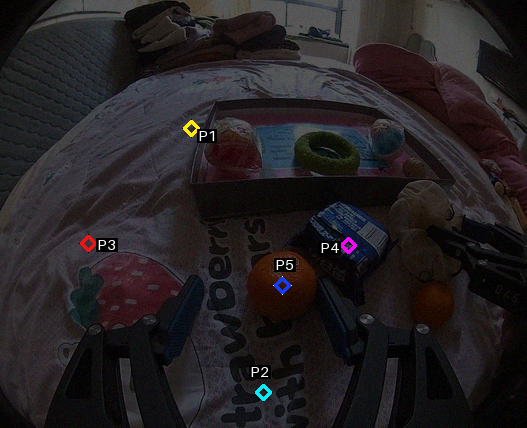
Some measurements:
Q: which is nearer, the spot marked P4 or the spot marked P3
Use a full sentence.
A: The nearer to the camera, of the spot marked P4 and the spot marked P3, is the spot marked P4.
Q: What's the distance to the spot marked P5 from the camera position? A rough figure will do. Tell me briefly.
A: The depth of the spot marked P5 is 100 millimeters.
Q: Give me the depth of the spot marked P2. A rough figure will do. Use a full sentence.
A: From the lens, the spot marked P2 is about 86 millimeters away.
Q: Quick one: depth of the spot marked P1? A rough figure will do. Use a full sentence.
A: The spot marked P1 lies at roughly 275 millimeters from the camera.
